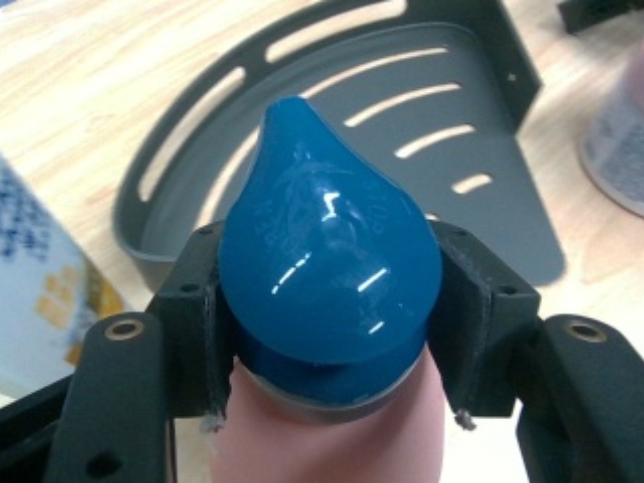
the spot at (292,286) depth from viewpoint (cm): 7.4
more remote of the spot at (73,290) and the spot at (345,246): spot at (73,290)
closest between the spot at (427,65) and the spot at (170,250): spot at (170,250)
camera proximity the spot at (176,35) vs the spot at (463,166): spot at (463,166)
the spot at (176,35) / the spot at (292,286) distance (cm): 33.1
